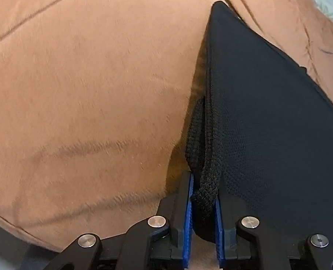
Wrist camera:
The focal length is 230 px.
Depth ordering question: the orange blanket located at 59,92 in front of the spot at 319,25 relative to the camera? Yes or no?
yes
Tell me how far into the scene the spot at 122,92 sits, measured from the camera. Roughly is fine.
I'd say 18 cm.
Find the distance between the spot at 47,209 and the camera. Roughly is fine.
Estimated at 12 cm.
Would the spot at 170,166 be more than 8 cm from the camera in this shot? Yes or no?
yes
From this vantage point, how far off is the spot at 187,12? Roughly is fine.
Looks like 26 cm.
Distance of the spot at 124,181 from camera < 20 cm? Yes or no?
yes
